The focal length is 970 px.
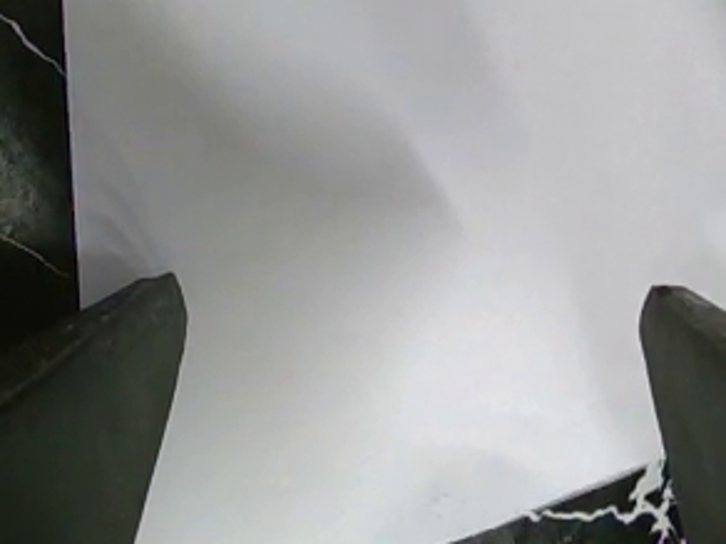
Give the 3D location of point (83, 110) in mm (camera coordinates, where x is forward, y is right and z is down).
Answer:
(140, -40, -23)

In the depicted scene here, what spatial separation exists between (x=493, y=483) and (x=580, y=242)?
0.056 m

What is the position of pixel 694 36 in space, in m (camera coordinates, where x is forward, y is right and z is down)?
(0.218, 0.077, -0.055)

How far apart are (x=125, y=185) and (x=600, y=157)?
108 mm

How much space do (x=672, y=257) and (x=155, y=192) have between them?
136 millimetres

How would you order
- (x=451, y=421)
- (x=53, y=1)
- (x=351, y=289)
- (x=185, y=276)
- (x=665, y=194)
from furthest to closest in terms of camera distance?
(x=665, y=194) > (x=451, y=421) > (x=351, y=289) > (x=185, y=276) > (x=53, y=1)

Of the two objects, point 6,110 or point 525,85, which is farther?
point 525,85

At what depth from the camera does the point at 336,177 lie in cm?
16.9

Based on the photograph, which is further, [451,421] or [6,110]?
[451,421]

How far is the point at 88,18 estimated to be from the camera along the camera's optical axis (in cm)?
13.7

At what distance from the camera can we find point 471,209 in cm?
19.0

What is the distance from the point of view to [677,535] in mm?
265

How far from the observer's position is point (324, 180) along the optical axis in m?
0.168

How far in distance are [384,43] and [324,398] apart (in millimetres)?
65

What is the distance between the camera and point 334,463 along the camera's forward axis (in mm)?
185

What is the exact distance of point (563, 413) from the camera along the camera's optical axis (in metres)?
0.222

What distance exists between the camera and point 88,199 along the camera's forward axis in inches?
5.69

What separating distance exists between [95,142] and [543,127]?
0.306 ft

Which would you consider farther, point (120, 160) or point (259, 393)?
point (259, 393)

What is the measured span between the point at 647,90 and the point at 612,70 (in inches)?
0.53

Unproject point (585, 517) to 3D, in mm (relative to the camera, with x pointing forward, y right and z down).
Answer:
(238, 54, 59)

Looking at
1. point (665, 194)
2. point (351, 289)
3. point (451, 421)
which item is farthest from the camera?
point (665, 194)

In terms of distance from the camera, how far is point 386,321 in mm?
184
